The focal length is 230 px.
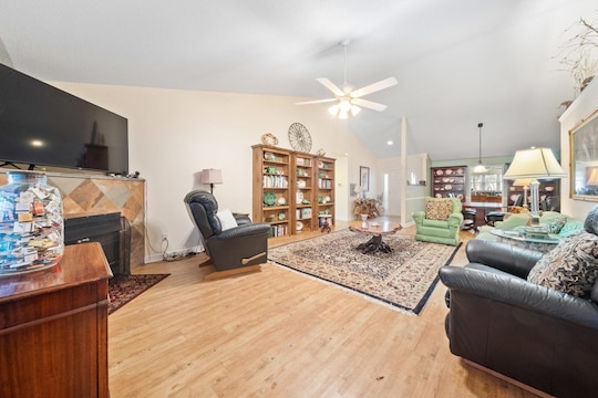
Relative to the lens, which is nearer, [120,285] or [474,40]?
[120,285]

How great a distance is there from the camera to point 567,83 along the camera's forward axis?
361 cm

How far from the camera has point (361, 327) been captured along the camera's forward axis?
1744mm

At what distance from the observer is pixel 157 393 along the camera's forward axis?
50.7 inches

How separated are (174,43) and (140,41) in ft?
0.89

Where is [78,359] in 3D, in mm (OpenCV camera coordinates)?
(-767, 559, 866)

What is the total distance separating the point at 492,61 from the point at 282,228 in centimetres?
474

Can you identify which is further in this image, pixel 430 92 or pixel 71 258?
pixel 430 92

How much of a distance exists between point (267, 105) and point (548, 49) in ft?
15.0

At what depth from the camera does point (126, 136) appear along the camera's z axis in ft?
9.93

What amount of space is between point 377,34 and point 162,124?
10.2 ft

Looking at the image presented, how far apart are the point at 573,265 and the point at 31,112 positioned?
391 cm

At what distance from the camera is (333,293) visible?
89.9 inches

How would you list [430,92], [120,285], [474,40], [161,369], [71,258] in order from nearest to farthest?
[71,258], [161,369], [120,285], [474,40], [430,92]

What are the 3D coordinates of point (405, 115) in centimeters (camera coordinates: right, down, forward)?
(268, -210, 541)

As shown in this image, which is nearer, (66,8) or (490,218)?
(66,8)

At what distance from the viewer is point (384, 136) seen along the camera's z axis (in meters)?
6.58

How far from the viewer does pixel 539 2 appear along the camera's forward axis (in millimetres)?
2201

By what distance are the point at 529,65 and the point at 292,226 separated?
5.02m

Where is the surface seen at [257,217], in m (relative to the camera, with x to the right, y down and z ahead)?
(-0.78, 0.33, 4.51)

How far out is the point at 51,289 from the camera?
2.54 ft

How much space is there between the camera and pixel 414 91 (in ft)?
14.8

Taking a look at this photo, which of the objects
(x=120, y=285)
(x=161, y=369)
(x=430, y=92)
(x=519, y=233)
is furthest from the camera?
(x=430, y=92)
